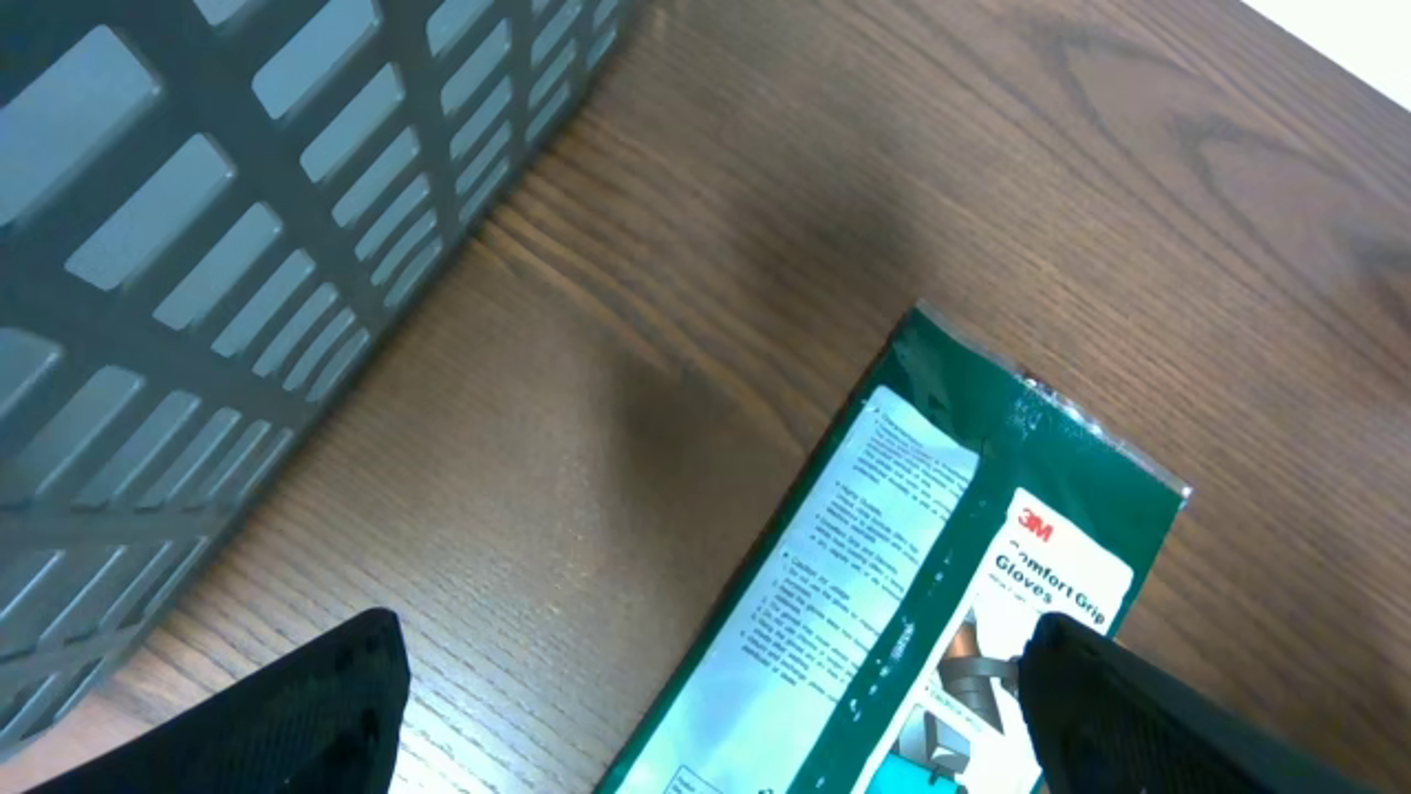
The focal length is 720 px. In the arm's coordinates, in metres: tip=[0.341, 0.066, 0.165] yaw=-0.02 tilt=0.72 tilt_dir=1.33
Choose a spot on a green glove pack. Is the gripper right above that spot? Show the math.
Green glove pack: pixel (977, 517)
Spot straight below the gripper: (615, 604)
Offset right in the picture ~ 0.138 m
Offset up in the picture ~ 0.034 m
Picture right, in the arm's axes = (cos(yaw), sin(yaw)) = (cos(-0.02), sin(-0.02)) = (1.000, -0.020)
Picture up, in the arm's axes = (-sin(yaw), cos(yaw)) = (0.020, 1.000)
Move = offset right * picture right + offset up * picture up = 0.138 * (1.000, -0.020) + 0.034 * (0.020, 1.000) = (0.139, 0.031) m
Target = tip + move = (0.341, 0.066) + (0.139, 0.031) = (0.480, 0.097) m
Distance to move = sqrt(0.139**2 + 0.031**2) = 0.142 m
Lined up (within 0.02 m)? 0.142 >= 0.02, so no
